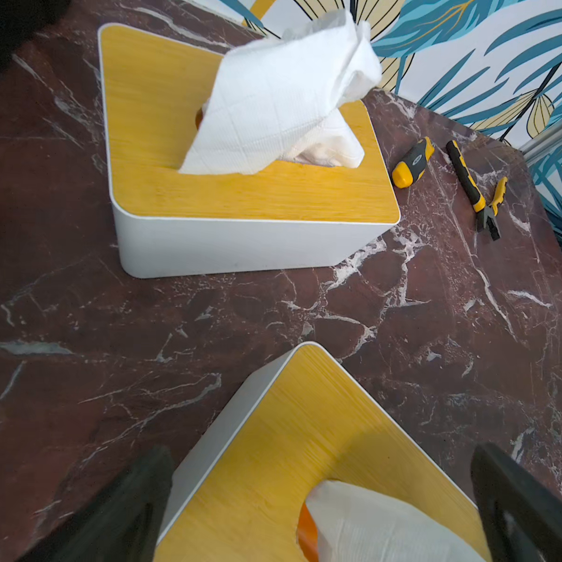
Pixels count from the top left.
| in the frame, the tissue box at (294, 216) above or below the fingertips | above |
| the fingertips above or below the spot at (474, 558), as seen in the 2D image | above |
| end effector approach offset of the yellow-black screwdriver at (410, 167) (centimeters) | 39.6 |
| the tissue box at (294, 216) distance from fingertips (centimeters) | 15.2 |
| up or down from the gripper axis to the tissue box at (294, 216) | up |
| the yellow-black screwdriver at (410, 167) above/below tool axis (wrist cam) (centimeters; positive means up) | +1.9 |
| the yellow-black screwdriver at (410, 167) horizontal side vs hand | right |
